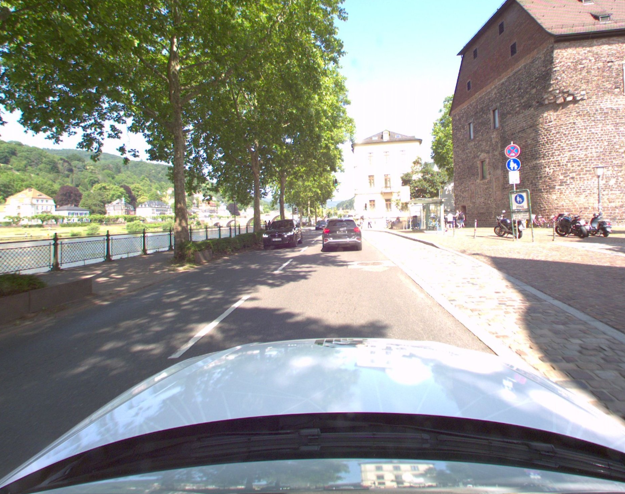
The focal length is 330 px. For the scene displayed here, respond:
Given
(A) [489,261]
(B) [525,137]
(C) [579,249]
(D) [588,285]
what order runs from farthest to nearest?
(B) [525,137] → (C) [579,249] → (A) [489,261] → (D) [588,285]

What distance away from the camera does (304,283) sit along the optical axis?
25.7 ft

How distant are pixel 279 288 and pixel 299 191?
168ft

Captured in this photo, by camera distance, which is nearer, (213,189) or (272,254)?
(272,254)

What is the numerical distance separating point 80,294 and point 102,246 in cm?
740

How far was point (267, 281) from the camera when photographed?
8436mm

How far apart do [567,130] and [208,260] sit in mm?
26627

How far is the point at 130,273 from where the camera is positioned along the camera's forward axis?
11452 millimetres

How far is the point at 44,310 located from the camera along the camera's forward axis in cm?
683

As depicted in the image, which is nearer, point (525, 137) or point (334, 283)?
point (334, 283)

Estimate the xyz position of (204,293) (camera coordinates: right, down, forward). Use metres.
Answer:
(-2.38, 1.01, 7.59)

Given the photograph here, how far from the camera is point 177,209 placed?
1395cm

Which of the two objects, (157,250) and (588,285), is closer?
(588,285)

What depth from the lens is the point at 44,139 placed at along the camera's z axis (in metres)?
16.2

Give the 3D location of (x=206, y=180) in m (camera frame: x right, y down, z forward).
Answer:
(-7.98, -5.02, 25.13)

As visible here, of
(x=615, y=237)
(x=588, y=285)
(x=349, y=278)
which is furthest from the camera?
(x=615, y=237)

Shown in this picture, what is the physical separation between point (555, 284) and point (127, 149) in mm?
19009

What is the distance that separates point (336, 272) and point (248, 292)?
274 centimetres

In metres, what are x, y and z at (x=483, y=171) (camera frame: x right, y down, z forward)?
(18.26, -7.87, 32.86)

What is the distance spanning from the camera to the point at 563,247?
1068 centimetres

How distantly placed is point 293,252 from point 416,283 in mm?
9379

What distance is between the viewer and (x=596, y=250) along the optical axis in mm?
10043

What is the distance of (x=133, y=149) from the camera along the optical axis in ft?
57.5
